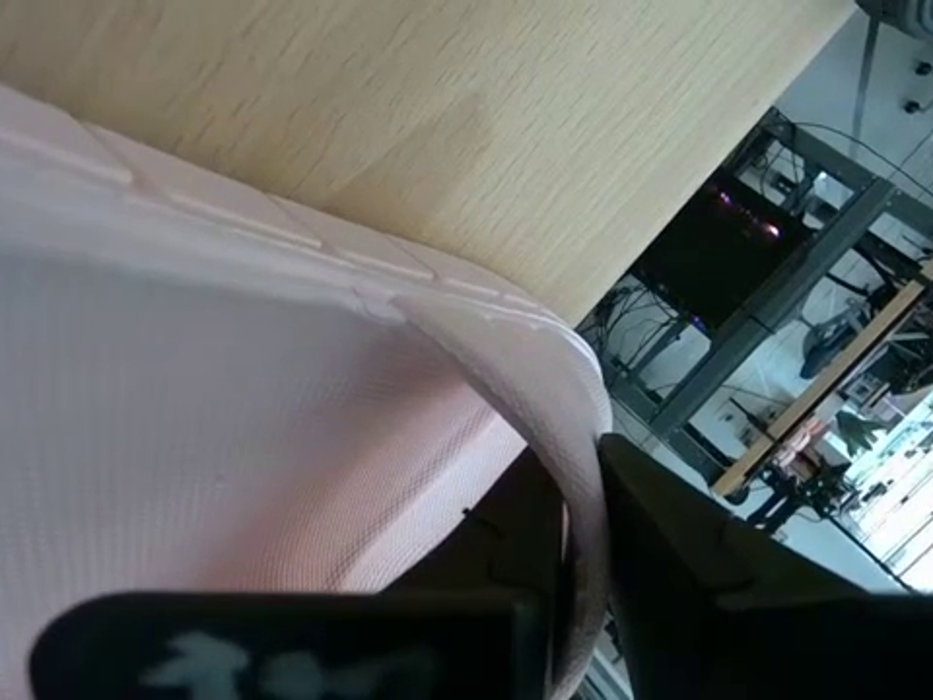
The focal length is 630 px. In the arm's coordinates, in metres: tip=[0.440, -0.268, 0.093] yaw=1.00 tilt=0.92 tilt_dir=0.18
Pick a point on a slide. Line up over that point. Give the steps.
Slide: at (560, 438)
Where the gripper would land: (466, 353)
Offset right in the image ≈ -0.007 m, ignoring height (the point only appears right of the landing spot because of the viewpoint)
Offset up in the image ≈ 0.020 m, ignoring height (the point only appears below the landing spot because of the viewpoint)
Image right, in the arm's axes = (cos(yaw), sin(yaw)) = (cos(1.00), sin(1.00)) = (0.540, 0.841)
Image up, in the arm's axes = (-sin(yaw), cos(yaw)) = (-0.841, 0.540)
Move = offset right × image right + offset up × image up = -0.007 × (0.540, 0.841) + 0.020 × (-0.841, 0.540) = (-0.021, 0.005) m
Goal = tip + move = (0.440, -0.268) + (-0.021, 0.005) = (0.419, -0.263) m
Distance to move = √((-0.021)² + 0.005²) = 0.022 m
Lined up to begin with (within 0.02 m)? 0.022 ≥ 0.02, so no
